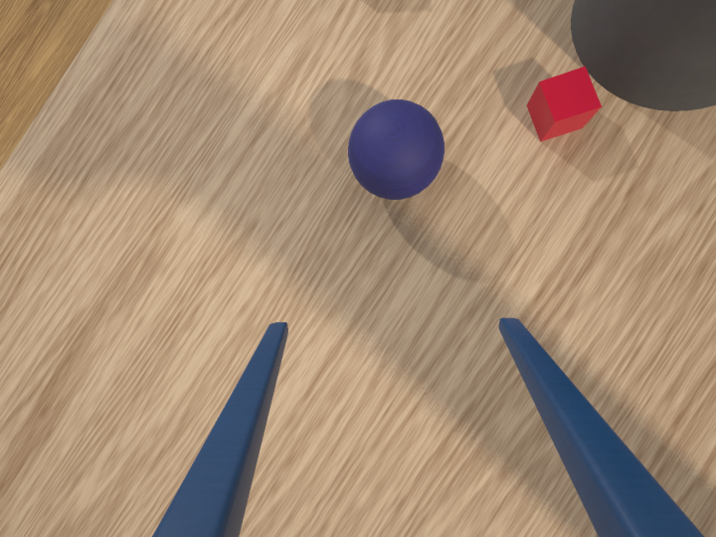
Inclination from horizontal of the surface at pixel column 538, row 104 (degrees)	90
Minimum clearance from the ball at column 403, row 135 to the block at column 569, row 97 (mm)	62
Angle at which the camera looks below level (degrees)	79
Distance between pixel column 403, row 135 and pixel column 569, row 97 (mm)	102
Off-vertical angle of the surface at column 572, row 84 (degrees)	90
